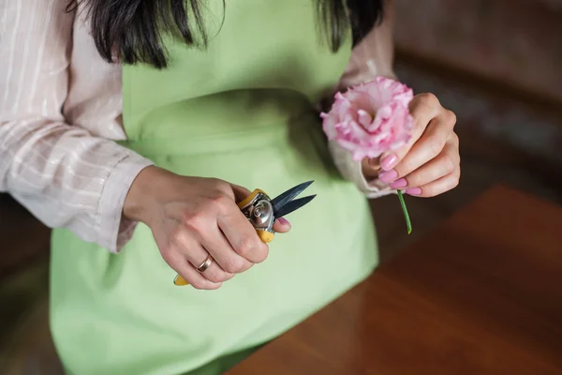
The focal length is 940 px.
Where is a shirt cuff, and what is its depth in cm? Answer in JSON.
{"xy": [115, 202], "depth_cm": 86.0}
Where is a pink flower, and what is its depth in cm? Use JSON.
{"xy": [371, 118], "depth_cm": 77.4}
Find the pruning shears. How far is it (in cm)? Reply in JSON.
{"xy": [267, 213], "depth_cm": 77.7}
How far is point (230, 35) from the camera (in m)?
0.896
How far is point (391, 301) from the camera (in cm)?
94.4
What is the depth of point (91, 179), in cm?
86.5
